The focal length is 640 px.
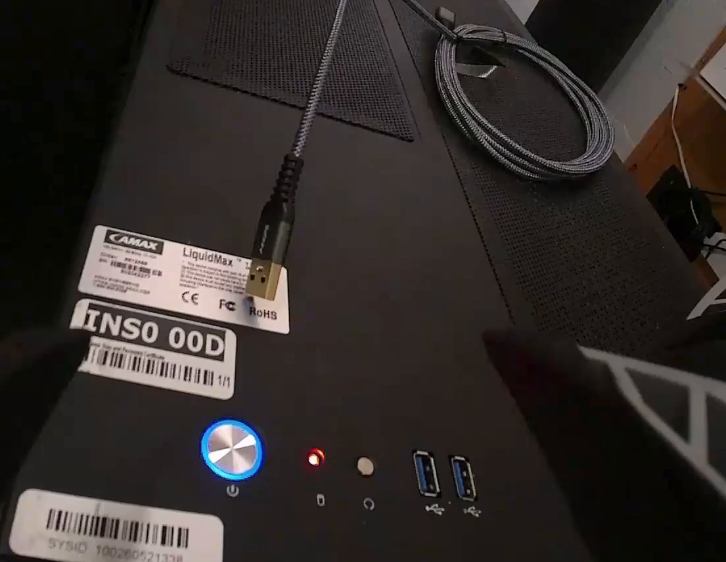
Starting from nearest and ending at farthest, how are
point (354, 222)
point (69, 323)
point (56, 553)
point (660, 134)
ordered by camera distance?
point (56, 553) → point (69, 323) → point (354, 222) → point (660, 134)

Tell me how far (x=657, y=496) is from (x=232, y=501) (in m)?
0.12

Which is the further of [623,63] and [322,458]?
[623,63]

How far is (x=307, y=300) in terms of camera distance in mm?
233

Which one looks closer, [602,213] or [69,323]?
[69,323]

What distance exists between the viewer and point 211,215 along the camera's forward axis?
24.1 centimetres

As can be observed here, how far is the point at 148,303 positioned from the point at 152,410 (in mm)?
38

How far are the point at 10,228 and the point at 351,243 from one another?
458 mm

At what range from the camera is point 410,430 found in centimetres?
21.6

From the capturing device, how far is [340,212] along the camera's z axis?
276mm

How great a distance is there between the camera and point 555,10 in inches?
64.96

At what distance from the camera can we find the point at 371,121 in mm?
342

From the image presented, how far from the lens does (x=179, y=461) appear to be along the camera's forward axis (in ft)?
0.57

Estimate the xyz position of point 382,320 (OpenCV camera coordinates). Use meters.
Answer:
(0.008, 0.015, 0.244)

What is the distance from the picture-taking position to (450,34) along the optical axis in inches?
18.41

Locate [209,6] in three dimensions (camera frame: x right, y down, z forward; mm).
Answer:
(-90, -162, 356)

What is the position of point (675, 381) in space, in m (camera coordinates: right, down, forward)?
(0.042, 0.014, 0.090)

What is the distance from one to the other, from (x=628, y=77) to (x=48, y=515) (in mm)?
1850

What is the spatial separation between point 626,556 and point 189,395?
132 millimetres

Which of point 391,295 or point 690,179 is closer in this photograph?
point 391,295

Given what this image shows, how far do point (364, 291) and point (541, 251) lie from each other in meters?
0.12

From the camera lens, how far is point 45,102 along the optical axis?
476mm

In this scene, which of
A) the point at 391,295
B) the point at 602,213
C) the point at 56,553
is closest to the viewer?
the point at 56,553
